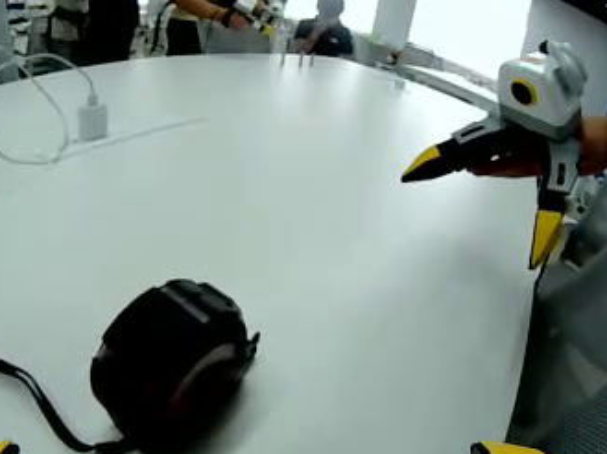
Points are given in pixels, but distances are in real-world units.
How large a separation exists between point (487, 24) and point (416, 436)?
5665mm

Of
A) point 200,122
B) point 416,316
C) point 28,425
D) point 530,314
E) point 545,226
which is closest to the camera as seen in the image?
point 28,425

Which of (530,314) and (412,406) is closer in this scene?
(412,406)

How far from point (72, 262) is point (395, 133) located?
0.74m

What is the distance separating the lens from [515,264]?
0.46 metres

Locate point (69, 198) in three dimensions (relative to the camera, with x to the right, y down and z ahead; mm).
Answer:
(-257, -37, 375)

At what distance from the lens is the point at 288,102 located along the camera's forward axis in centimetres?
89.1

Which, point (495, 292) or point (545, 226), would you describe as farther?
point (495, 292)

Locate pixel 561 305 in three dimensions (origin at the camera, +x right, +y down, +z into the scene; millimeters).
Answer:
(292, 77, 360)

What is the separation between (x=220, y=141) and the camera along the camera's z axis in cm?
58.8

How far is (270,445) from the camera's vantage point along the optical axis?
20.4 centimetres

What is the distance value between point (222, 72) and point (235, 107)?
401 mm

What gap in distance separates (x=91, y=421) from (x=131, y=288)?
12.2 cm

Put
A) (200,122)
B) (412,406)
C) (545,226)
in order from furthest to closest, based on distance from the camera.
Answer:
1. (200,122)
2. (545,226)
3. (412,406)

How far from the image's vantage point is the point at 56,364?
0.21m

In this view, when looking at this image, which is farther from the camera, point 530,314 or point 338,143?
point 338,143

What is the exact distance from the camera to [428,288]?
373 mm

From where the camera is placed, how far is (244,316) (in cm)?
28.9

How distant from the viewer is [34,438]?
0.526 ft

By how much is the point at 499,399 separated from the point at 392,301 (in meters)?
0.13

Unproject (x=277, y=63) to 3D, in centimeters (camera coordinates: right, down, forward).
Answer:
(-8.7, -64.2, 143.2)

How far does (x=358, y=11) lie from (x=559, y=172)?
6.02m

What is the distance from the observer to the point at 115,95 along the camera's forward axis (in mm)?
744
